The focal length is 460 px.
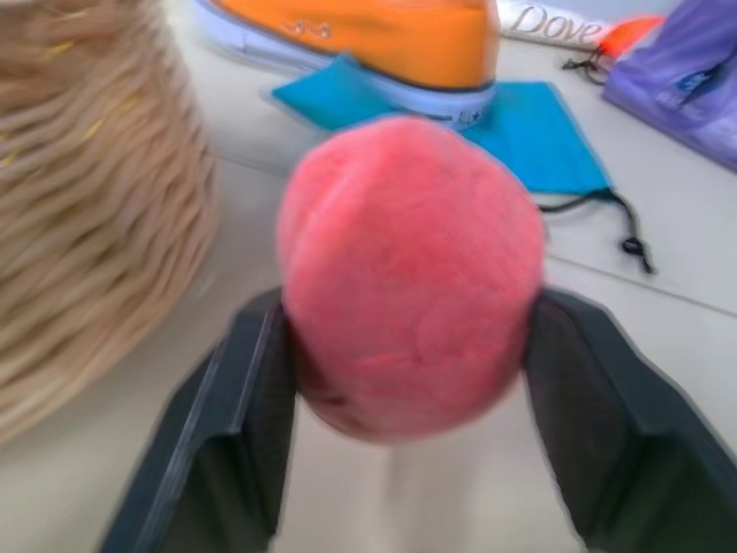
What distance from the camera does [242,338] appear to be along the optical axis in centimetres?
7.1

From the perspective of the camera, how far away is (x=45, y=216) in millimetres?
105

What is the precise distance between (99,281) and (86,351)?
22 millimetres

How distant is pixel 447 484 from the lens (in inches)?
5.22

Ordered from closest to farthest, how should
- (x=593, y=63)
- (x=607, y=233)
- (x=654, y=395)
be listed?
(x=654, y=395), (x=607, y=233), (x=593, y=63)

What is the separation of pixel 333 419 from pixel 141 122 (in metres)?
0.100

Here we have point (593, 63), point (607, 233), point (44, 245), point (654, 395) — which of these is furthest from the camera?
point (593, 63)

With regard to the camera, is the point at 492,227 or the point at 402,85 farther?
the point at 402,85

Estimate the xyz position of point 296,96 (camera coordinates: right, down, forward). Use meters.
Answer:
(-0.031, -0.085, 0.214)

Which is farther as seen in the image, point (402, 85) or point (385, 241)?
point (402, 85)

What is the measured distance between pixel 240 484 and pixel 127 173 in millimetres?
96

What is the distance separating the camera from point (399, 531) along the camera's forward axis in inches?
4.86

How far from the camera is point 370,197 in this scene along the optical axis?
7.6 cm

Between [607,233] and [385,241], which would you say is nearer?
[385,241]

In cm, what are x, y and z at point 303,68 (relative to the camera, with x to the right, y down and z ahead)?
(-3.7, -13.0, 28.4)

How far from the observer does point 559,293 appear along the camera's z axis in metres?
0.084

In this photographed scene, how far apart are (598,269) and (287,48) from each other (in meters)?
0.219

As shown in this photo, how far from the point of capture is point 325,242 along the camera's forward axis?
0.250 feet

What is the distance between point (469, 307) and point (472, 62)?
23.8 cm

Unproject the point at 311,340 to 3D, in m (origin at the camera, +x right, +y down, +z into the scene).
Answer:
(-0.009, 0.011, 0.081)

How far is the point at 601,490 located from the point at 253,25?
0.303 meters

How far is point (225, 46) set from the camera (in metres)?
0.300

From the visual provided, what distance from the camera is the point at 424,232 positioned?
0.077 meters
